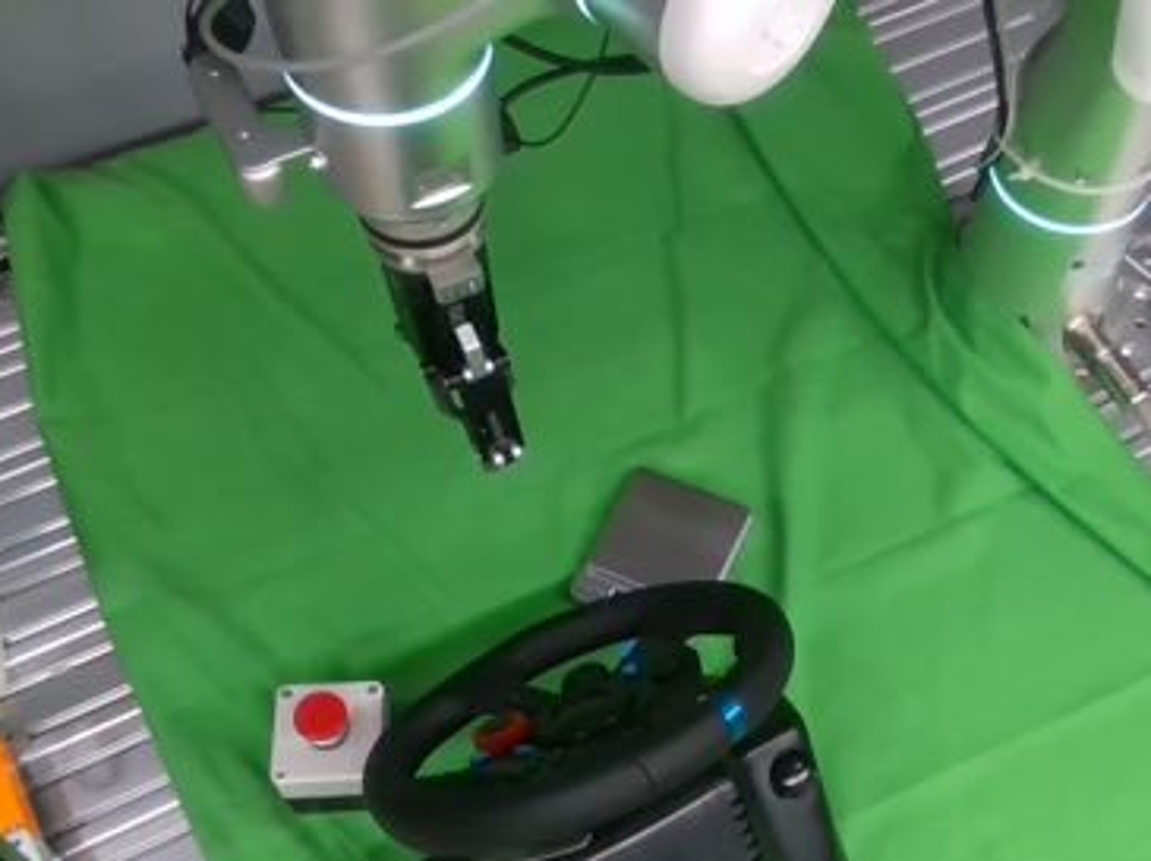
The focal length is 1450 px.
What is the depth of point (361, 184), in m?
0.718
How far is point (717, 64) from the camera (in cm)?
62.6
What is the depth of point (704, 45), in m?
0.617
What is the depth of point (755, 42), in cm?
62.6
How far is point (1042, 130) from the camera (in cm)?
101.2
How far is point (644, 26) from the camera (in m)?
0.631
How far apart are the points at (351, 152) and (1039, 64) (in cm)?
51.6
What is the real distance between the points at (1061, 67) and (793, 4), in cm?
41.0
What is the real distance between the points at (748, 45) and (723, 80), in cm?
1.9
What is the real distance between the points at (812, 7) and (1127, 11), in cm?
33.9
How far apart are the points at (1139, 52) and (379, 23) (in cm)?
51.0
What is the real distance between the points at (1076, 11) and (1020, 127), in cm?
11.1
